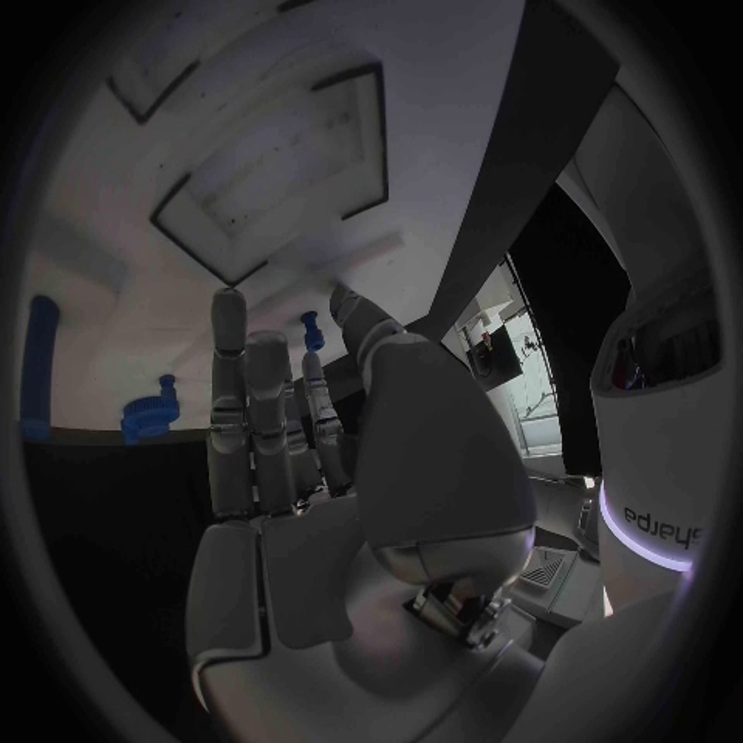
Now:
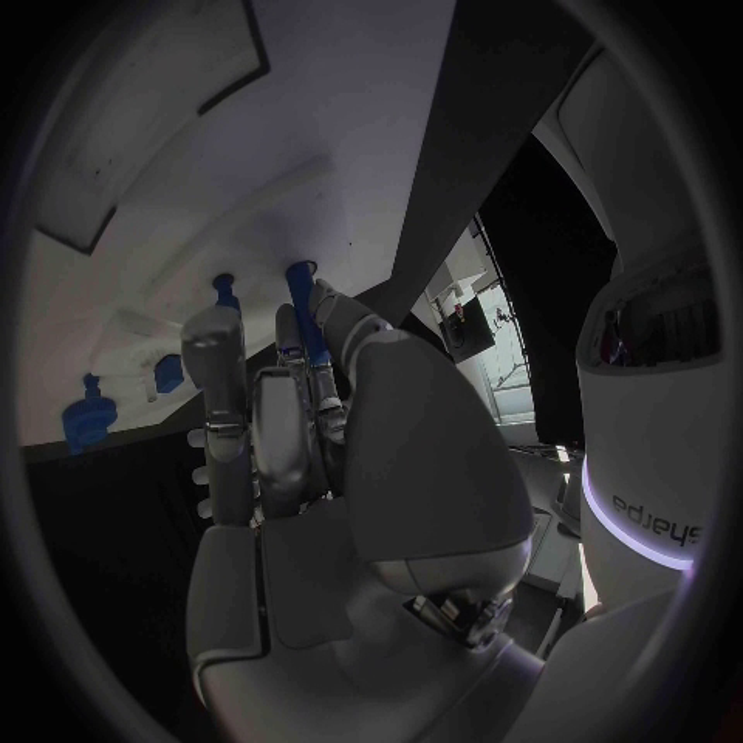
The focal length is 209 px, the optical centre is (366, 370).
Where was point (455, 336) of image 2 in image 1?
[483, 365]
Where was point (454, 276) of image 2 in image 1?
[482, 305]
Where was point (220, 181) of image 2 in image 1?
[324, 247]
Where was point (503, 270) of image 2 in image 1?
[530, 298]
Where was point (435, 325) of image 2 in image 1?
[463, 354]
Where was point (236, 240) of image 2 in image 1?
[325, 288]
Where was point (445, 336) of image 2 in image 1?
[472, 365]
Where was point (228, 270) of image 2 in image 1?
[313, 308]
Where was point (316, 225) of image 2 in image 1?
[382, 278]
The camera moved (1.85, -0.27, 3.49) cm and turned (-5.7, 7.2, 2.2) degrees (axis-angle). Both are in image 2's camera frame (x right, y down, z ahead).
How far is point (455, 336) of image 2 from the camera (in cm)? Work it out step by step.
Same point in image 1: (483, 365)
Lens distortion: too large to triangulate
Depth by eye ≈ 165.1 cm
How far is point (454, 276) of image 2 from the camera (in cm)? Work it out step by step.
Same point in image 1: (482, 305)
Lens distortion: too large to triangulate
Depth by eye ≈ 136.3 cm
